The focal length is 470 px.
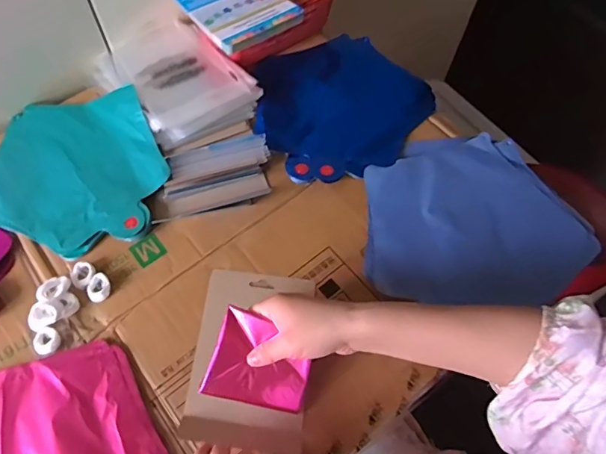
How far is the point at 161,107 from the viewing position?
0.599 metres

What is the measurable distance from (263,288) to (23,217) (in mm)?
303

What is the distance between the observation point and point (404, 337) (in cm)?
40.3

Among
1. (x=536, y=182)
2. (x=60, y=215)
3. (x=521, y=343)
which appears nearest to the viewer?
(x=521, y=343)

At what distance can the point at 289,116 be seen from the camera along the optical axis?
629mm

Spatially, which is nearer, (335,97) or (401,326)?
(401,326)

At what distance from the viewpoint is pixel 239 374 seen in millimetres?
438

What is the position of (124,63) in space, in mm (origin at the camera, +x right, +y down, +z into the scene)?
(-266, -245, 675)

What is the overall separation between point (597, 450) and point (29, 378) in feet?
1.618

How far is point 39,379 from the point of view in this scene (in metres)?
0.442

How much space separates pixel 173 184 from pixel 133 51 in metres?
0.269

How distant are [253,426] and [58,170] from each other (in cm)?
39.3

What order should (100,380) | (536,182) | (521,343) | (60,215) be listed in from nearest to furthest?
(521,343), (100,380), (60,215), (536,182)

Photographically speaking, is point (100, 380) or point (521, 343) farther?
point (100, 380)

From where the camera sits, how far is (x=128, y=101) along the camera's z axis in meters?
0.601

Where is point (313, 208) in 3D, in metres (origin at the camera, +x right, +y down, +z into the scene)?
(0.012, -0.022, 0.562)

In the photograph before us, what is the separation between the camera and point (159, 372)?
0.460 metres

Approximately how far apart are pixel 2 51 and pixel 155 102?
226 millimetres

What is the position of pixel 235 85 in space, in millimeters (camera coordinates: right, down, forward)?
(-90, -189, 615)

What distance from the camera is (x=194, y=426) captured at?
0.441 meters

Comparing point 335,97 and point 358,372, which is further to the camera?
point 335,97

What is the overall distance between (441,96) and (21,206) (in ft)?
3.425

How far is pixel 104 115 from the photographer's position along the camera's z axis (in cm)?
60.1
